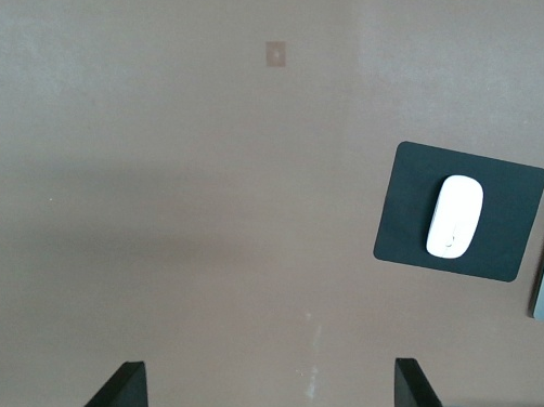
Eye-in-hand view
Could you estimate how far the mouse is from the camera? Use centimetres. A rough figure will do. Around 54 cm.
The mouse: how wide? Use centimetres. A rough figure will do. Something like 6 cm.
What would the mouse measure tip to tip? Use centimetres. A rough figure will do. I make the mouse about 11 cm.
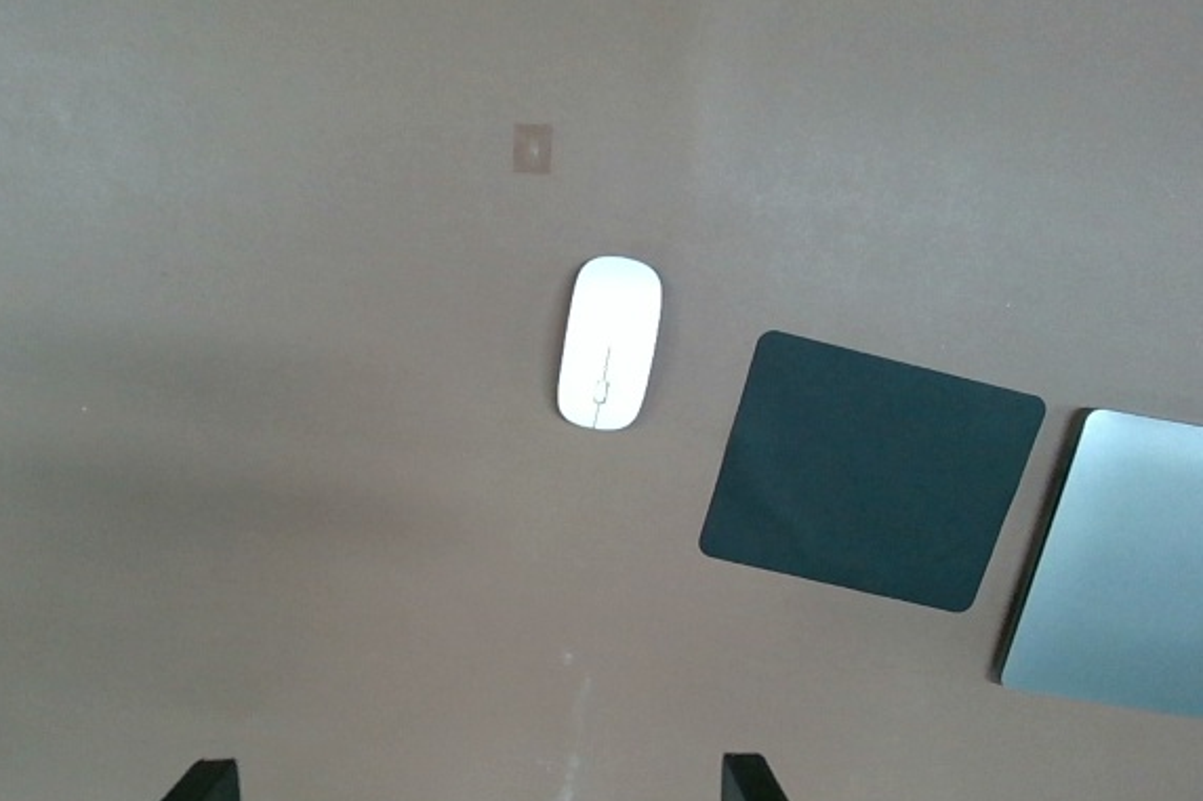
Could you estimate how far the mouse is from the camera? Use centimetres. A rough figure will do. Around 54 cm.
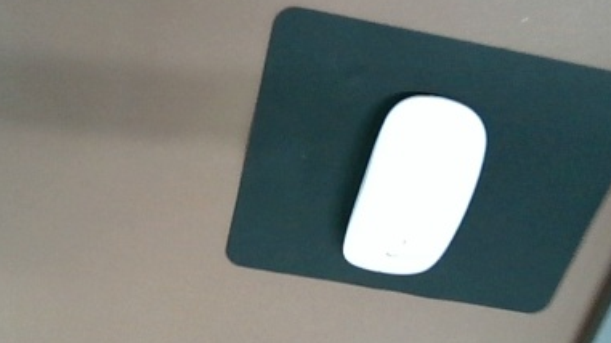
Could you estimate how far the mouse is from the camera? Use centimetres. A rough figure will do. Around 33 cm.
